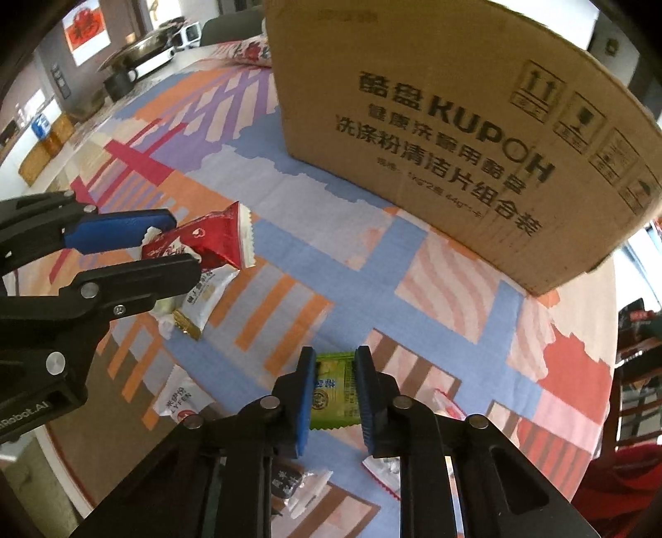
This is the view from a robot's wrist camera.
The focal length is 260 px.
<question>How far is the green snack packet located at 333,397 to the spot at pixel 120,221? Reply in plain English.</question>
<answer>In the real scene, the green snack packet located at 333,397 and the spot at pixel 120,221 are separated by 0.125 metres, point to point.</answer>
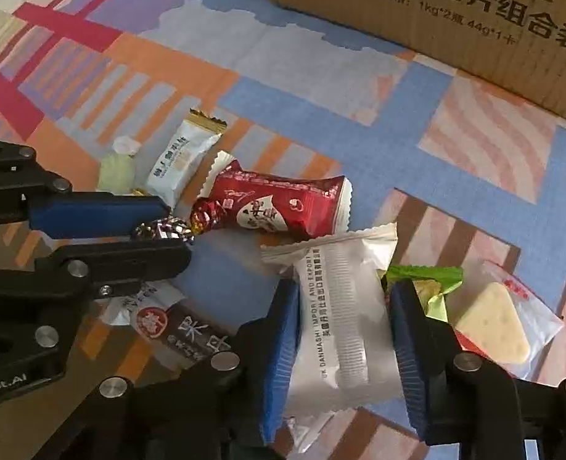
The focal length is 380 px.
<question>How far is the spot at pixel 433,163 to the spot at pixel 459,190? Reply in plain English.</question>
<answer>In the real scene, the spot at pixel 433,163 and the spot at pixel 459,190 are separated by 0.018 metres, point to point.</answer>
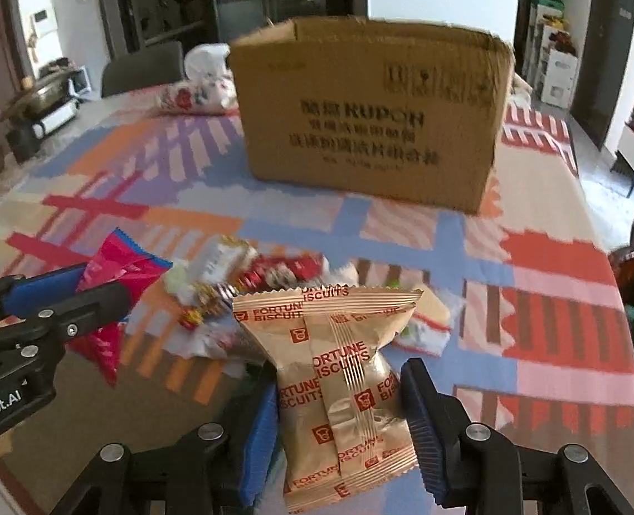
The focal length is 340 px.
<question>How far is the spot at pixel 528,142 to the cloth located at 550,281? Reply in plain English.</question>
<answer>In the real scene, the spot at pixel 528,142 and the cloth located at 550,281 are separated by 0.277 metres, point to point.</answer>
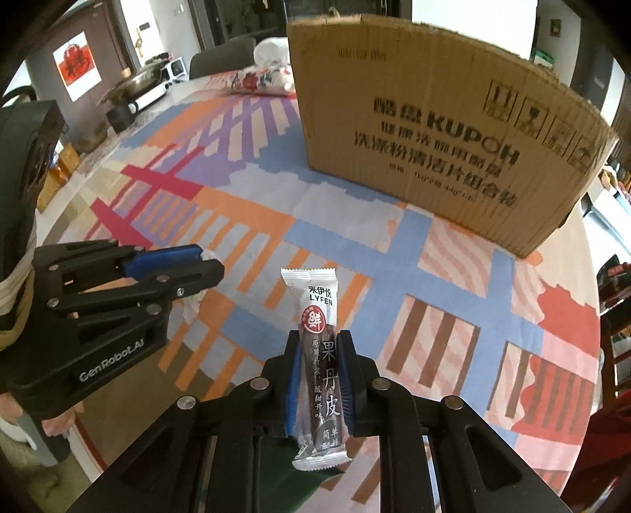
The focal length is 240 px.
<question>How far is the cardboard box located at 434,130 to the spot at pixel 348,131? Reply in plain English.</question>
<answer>In the real scene, the cardboard box located at 434,130 and the spot at pixel 348,131 are separated by 0.069 metres, point to point.</answer>
